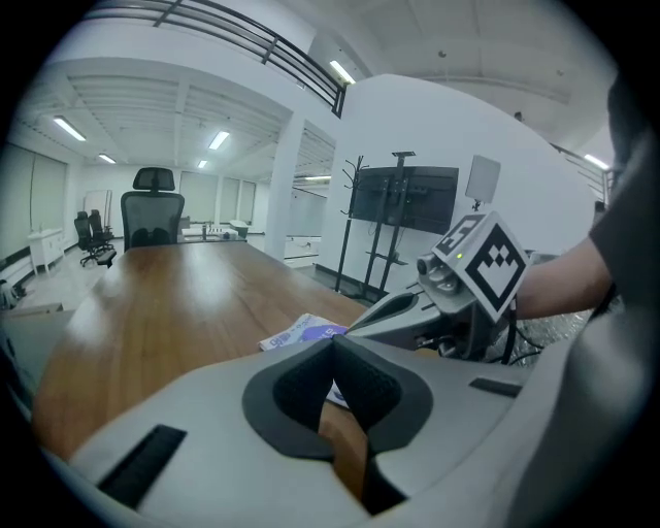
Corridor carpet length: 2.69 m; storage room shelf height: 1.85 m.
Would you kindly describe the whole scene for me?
This is a wide, fisheye view of a bright, white-walled office with a long wooden table, black office chairs and a large dark screen on a stand. In the foreground are the grey and black jaws of a gripper, with a second device bearing black-and-white square markers beside a person's arm. A railing runs along an upper level at the top left.
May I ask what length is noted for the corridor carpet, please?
The corridor carpet is noted as 2.69 m long.
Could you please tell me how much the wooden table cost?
I'm sorry, but the table's price can't be determined from the photo.
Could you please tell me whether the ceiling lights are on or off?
The ceiling lights are on.
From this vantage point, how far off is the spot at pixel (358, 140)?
The spot at pixel (358, 140) lies at roughly 204.6cm from the camera.
